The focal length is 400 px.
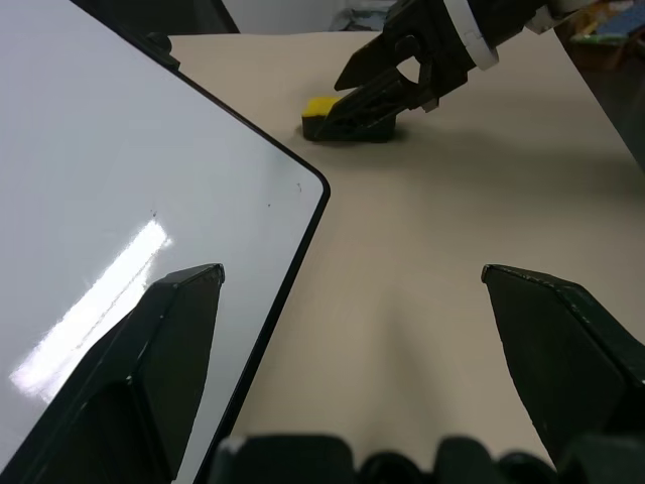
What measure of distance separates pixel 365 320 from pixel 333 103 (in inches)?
7.20

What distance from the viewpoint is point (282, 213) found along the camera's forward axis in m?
0.179

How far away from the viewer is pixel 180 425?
0.235 ft

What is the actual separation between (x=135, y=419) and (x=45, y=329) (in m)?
0.070

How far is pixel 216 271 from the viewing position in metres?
0.100

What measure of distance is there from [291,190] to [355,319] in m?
0.067

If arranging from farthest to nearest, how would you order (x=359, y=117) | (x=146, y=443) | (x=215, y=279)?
(x=359, y=117) > (x=215, y=279) > (x=146, y=443)

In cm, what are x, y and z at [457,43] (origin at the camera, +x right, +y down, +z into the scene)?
(8.0, -11.9, 23.5)

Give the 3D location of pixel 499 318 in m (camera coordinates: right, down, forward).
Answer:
(0.043, 0.018, 0.096)

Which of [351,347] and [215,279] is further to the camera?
[351,347]

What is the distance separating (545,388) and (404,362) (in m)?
0.084

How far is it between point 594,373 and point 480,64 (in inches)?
8.91

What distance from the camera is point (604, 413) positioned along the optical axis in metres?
0.062

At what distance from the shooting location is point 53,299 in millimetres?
114

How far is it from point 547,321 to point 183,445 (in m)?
0.073

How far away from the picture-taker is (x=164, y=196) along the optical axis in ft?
0.488

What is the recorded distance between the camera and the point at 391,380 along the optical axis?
0.500 ft

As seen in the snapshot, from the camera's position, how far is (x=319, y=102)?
0.301 meters

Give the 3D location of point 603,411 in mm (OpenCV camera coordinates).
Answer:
(45, 27, 62)

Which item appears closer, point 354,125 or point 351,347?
point 351,347

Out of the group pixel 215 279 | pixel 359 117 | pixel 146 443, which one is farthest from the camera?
pixel 359 117

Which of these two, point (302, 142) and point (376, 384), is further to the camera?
point (302, 142)

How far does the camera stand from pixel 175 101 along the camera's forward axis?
6.67 inches
